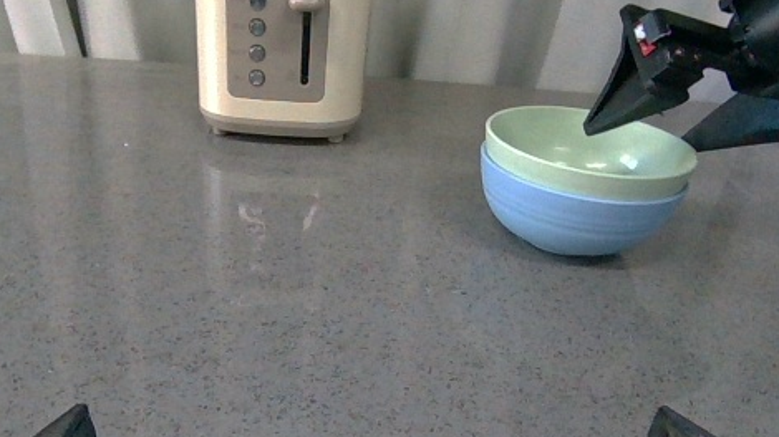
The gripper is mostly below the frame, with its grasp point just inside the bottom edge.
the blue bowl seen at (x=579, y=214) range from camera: 0.40 m
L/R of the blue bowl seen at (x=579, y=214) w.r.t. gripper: right
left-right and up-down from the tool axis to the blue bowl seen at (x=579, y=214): right: 0.16 m, then down: 0.09 m
